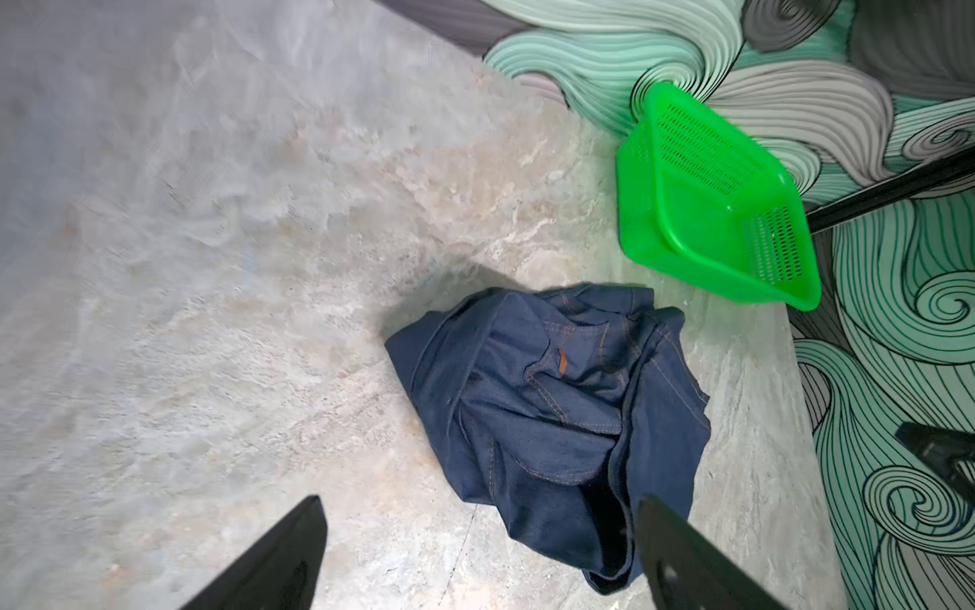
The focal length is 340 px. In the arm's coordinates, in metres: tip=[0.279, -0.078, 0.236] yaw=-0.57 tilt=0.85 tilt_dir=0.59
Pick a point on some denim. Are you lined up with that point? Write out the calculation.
Denim: pixel (560, 401)
Going straight down, the gripper lands at: (362, 454)
Gap right in the image ≈ 0.177 m
Gap up in the image ≈ 0.044 m
Image right, in the arm's axes = (cos(yaw), sin(yaw)) = (cos(-0.57), sin(-0.57)) = (0.842, -0.540)
Image up, in the arm's axes = (-sin(yaw), cos(yaw)) = (0.540, 0.842)
Move = gap right · image right + gap up · image up = 0.177 · (0.842, -0.540) + 0.044 · (0.540, 0.842) = (0.173, -0.059) m
New position = tip + move = (0.279, -0.078) + (0.173, -0.059) = (0.452, -0.137) m
Distance to move = √(0.173² + (-0.059)²) = 0.183 m
Lined up (within 0.02 m)? 0.183 ≥ 0.02, so no
